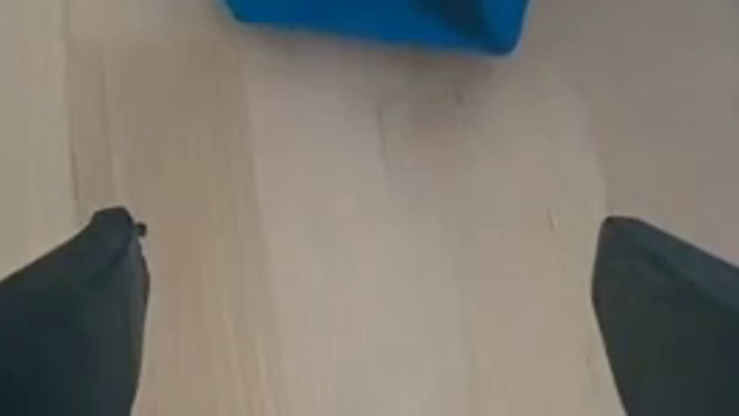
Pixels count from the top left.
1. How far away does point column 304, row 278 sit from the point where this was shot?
22.7 cm
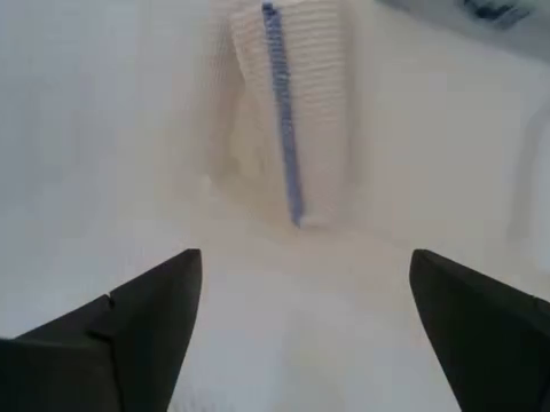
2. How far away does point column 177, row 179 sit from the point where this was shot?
25.7 cm
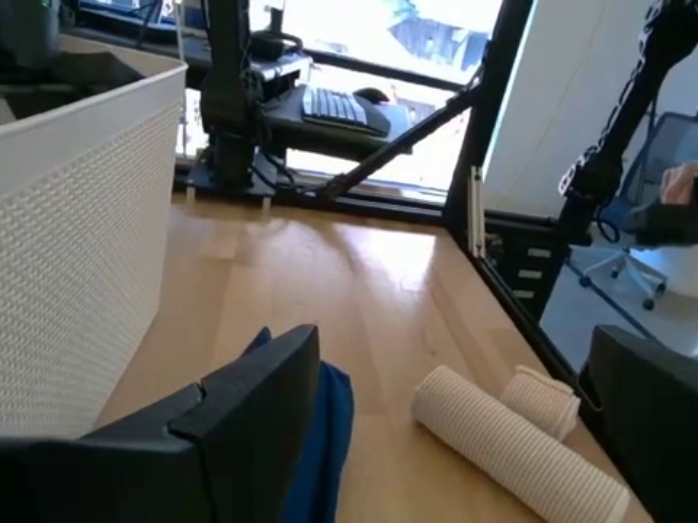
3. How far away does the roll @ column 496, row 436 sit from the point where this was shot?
32.1 cm
